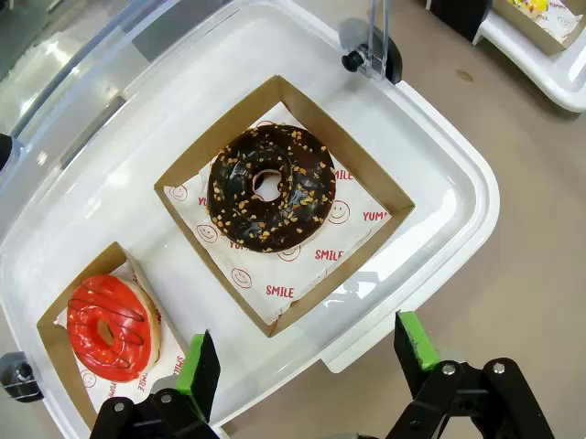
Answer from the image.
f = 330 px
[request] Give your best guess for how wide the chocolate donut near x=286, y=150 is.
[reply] ~88mm
